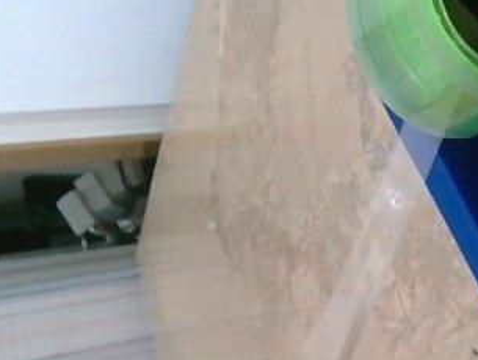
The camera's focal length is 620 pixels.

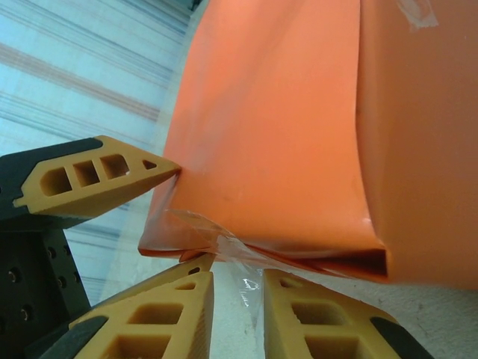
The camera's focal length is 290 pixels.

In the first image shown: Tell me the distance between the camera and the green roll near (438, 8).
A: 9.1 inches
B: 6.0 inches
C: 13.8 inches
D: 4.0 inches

D

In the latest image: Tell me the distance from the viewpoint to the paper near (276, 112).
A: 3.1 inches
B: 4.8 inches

A

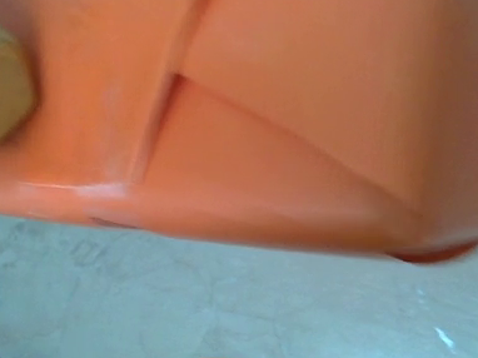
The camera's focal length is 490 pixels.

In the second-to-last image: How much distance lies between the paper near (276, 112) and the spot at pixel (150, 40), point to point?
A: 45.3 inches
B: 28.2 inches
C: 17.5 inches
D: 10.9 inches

B

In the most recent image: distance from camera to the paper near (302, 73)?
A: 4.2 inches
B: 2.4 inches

B

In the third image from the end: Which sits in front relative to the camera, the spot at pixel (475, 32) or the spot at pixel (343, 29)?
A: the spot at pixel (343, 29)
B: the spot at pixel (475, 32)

B

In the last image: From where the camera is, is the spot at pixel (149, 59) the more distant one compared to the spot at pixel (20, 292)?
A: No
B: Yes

A

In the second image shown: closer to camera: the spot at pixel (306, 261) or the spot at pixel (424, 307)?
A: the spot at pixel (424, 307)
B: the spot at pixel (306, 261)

B

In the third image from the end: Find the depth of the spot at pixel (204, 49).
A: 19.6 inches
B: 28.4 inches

A

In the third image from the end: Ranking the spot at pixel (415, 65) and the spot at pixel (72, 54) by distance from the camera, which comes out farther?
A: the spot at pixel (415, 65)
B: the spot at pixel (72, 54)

B

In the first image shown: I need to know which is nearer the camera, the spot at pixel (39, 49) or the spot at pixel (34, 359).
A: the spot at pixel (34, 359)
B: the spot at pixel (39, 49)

B

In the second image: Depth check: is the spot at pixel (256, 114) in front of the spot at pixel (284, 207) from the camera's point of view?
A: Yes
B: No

B

